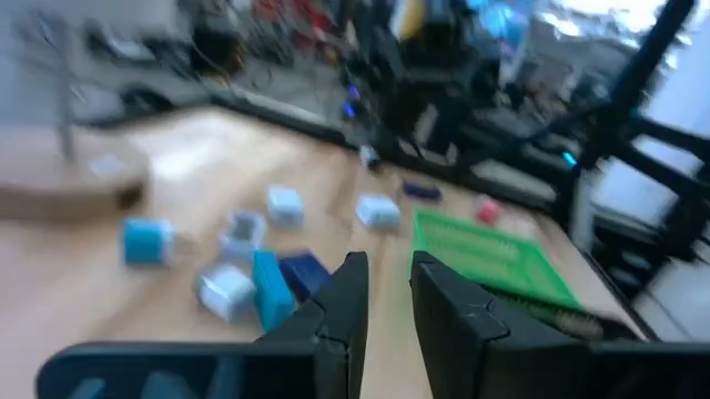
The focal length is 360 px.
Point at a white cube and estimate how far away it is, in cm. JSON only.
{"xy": [378, 214], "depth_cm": 45.2}
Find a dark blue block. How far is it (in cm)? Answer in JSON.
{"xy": [304, 272], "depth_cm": 31.6}
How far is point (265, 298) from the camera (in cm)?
26.4
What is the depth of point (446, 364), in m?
0.08
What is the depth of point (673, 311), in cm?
224.0
